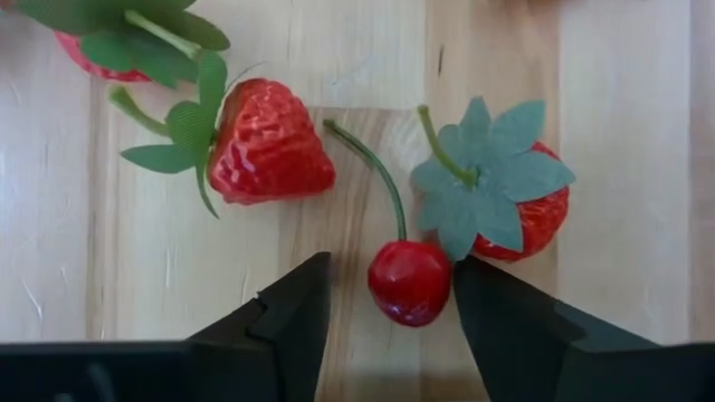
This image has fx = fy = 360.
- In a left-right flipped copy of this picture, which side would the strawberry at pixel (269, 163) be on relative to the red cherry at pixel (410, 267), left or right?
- Right.
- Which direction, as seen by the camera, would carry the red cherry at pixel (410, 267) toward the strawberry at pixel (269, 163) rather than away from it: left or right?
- Left.
